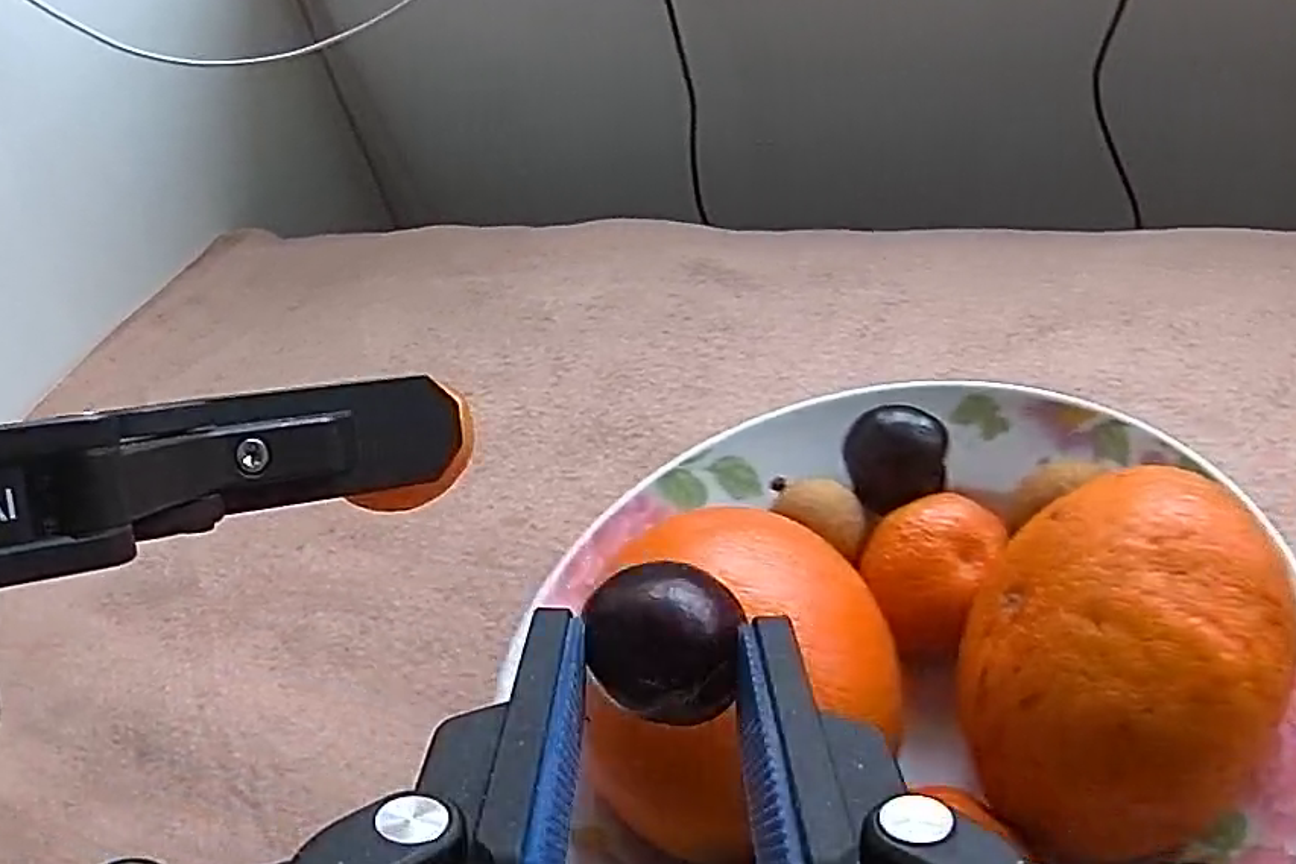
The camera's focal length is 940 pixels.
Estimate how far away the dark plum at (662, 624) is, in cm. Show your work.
True span ≈ 2.1 cm
Edge pixels: (662, 562), (662, 723)
Span in pixels = 723 - 562 = 161 px
Depth = focal length × true span / span in pixels = 940 × 2.1 / 161 = 12.3 cm
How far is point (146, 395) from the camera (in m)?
0.42
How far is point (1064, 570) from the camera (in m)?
0.14
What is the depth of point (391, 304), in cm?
41.5
